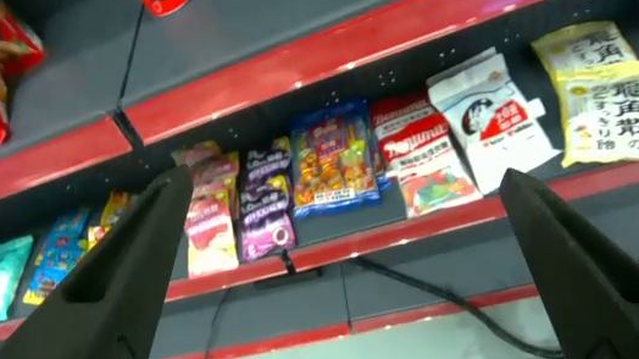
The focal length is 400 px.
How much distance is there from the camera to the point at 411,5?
0.346 metres

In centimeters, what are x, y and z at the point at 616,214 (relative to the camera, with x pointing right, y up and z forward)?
(69.8, -8.2, 94.2)

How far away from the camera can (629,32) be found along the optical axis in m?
0.724

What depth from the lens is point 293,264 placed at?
74.9cm

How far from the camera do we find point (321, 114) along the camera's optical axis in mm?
828

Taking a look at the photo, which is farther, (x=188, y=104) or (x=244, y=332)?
(x=244, y=332)

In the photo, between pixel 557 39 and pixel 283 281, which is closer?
pixel 557 39

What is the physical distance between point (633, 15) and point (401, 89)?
0.422 meters

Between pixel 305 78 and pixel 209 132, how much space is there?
1.786 ft

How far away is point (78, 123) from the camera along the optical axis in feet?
1.407

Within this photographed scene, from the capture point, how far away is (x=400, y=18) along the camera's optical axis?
1.157 feet

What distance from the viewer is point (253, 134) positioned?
885 mm

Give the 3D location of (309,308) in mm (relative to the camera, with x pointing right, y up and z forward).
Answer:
(-28, -351, 1078)

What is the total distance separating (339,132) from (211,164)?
0.308m

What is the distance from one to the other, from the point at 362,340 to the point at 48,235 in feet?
2.821

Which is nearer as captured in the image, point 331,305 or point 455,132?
point 455,132

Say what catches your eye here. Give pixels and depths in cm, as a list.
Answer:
- snack bags [332, 155]: 77.0 cm

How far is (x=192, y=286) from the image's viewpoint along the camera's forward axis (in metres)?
0.796
